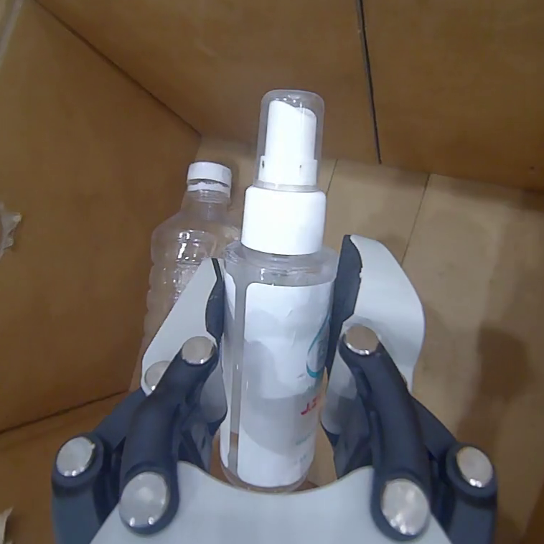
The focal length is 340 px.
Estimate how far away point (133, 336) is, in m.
0.27
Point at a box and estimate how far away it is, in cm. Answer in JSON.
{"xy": [536, 86], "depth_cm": 11.0}
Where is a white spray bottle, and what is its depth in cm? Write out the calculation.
Position in the image: (281, 270)
Edges: (225, 288), (331, 292)
Apparent span = √((331 − 225)² + (292 − 288)²) = 106 px
Real span ≈ 3.3 cm
Distance from the camera = focal length × real span / apparent span = 340 × 3.3 / 106 = 10.6 cm
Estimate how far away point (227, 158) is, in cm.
27.4
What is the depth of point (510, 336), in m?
0.21
